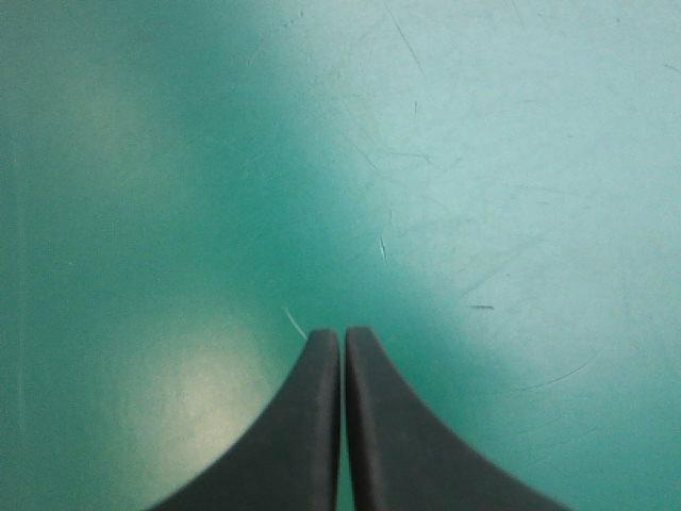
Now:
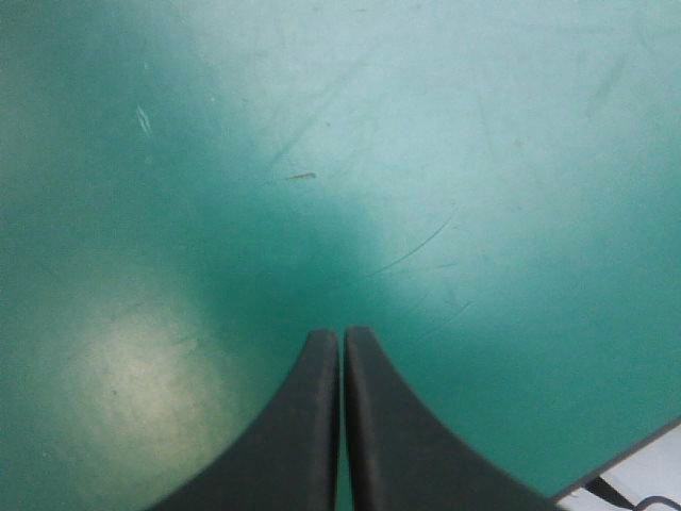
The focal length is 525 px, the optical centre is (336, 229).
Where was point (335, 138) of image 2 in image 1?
[511, 286]
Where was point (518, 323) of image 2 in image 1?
[631, 452]
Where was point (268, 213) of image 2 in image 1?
[454, 327]
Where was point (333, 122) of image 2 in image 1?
[512, 274]
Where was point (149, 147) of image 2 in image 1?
[383, 267]
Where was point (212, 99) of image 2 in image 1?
[431, 243]
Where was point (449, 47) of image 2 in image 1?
[605, 239]
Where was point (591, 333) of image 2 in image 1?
out of view
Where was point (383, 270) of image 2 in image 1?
[531, 387]
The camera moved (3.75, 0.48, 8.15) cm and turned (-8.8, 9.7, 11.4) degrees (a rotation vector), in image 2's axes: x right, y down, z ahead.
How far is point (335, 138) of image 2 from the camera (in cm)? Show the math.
In image 1: (511, 286)
Lens distortion: small
Corrected for the turn = (511, 286) rotated by (8.8, -9.7, -11.4) degrees = (417, 179)
Disparity in x = 417 − 335 = 82 px
Pixels from centre = 417 − 336 = 81 px
Depth = (focal length × move right − pixels from centre × move ahead) / disparity = (525 × 3.75 − 81 × 8.15) / 82 = (1968.75 − 660.15) / 82 = 1308.6 / 82 = 16.0 cm
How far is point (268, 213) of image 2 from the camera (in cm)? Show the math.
In image 1: (454, 327)
Lens distortion: small
Corrected for the turn = (454, 327) rotated by (8.8, -9.7, -11.4) degrees = (371, 229)
Disparity in x = 371 − 268 = 103 px
Pixels from centre = 371 − 336 = 35 px
Depth = (focal length × move right − pixels from centre × move ahead) / disparity = (525 × 3.75 − 35 × 8.15) / 103 = (1968.75 − 285.25) / 103 = 1683.5 / 103 = 16.3 cm
